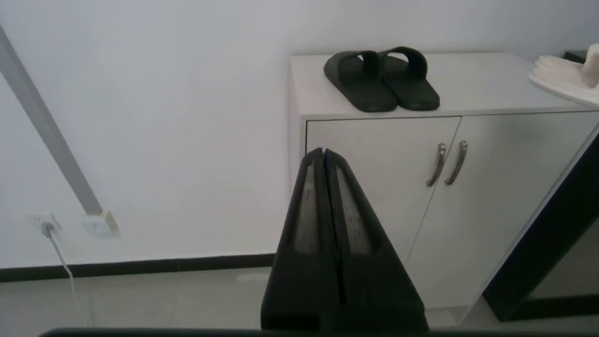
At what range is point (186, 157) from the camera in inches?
28.44

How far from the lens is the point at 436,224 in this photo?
57.1 centimetres

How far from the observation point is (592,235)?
627 millimetres

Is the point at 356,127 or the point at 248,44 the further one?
the point at 248,44

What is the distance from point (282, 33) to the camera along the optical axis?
58.4cm

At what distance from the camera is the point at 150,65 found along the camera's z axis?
59.2cm

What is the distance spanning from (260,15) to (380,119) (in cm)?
32.2

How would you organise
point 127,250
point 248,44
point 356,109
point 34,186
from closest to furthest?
point 356,109, point 248,44, point 34,186, point 127,250

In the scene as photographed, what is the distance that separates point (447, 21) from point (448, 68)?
0.160 m

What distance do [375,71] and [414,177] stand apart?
17.7cm

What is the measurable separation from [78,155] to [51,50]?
23.5 cm

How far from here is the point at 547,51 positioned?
664mm

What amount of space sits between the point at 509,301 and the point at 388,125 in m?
0.748

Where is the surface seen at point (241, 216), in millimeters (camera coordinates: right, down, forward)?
(-159, 123, 857)

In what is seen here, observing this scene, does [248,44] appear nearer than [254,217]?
Yes

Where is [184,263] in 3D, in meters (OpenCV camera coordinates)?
(-0.351, 0.280, 0.937)

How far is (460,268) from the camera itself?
68.4cm

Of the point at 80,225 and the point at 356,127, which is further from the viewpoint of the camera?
the point at 80,225

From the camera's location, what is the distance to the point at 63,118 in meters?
0.636

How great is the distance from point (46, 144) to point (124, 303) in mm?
513

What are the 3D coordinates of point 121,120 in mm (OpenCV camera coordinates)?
(-382, -113, 650)

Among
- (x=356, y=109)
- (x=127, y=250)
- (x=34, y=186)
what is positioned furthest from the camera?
(x=127, y=250)

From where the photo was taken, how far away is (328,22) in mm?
582
